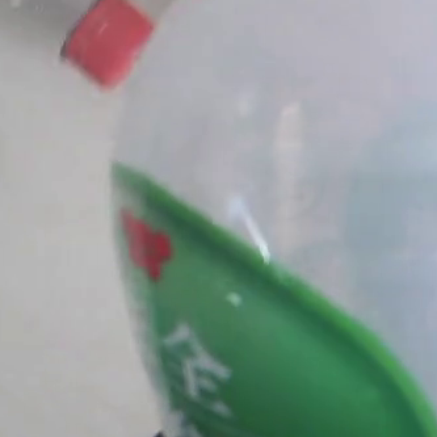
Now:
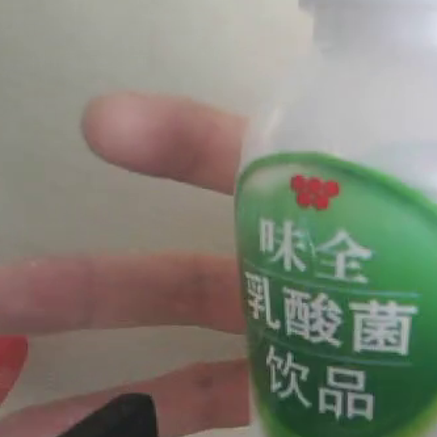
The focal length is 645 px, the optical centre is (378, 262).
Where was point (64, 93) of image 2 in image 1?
out of view
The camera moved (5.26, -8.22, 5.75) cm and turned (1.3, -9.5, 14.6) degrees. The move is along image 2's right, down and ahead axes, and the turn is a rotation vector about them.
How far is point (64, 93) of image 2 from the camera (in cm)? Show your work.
Match in image 1: out of view, so can't triangulate
Estimated depth ≈ 21.9 cm
